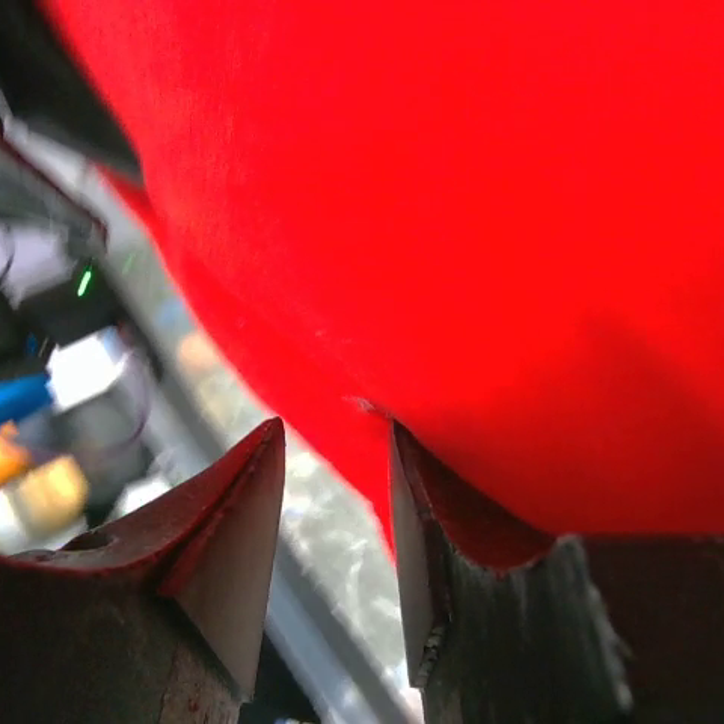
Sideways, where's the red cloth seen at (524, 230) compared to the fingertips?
35 mm right.

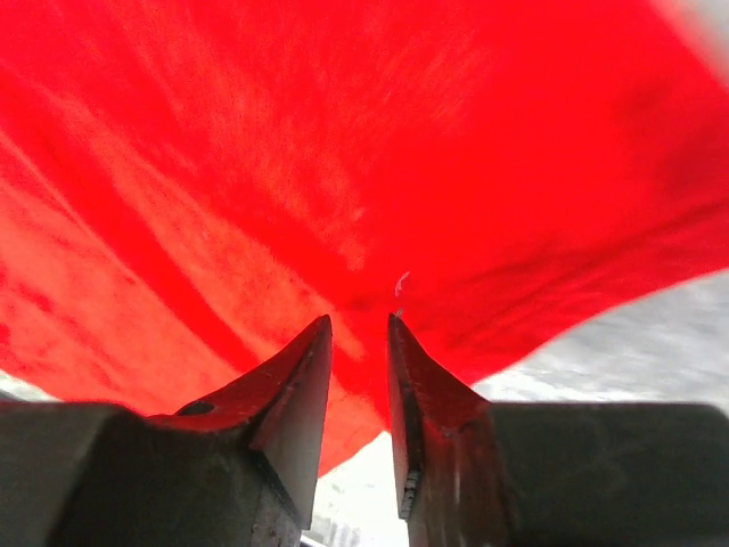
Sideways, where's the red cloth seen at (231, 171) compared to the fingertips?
41 mm left.

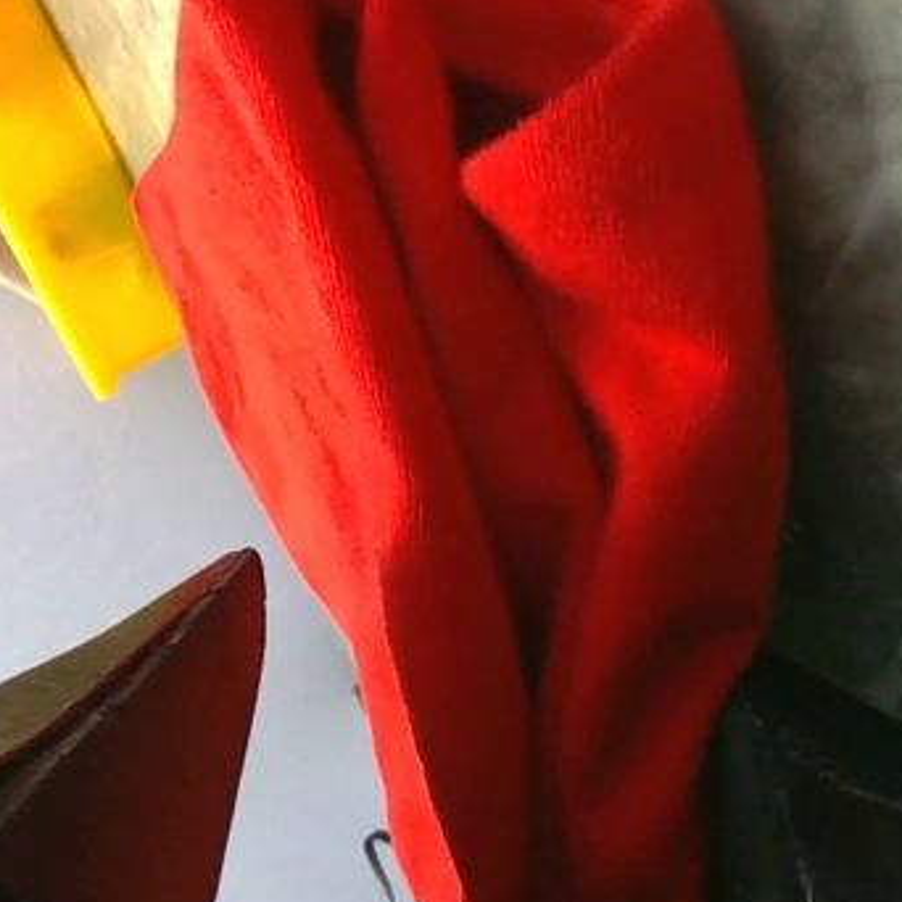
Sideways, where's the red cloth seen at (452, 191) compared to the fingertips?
3 mm right.

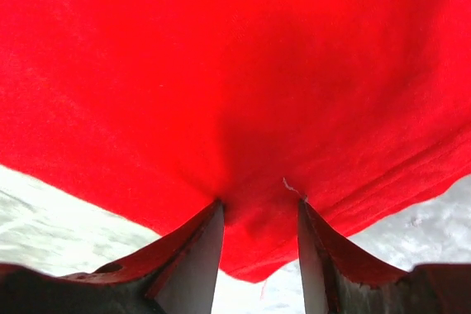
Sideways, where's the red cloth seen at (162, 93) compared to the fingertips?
31 mm left.

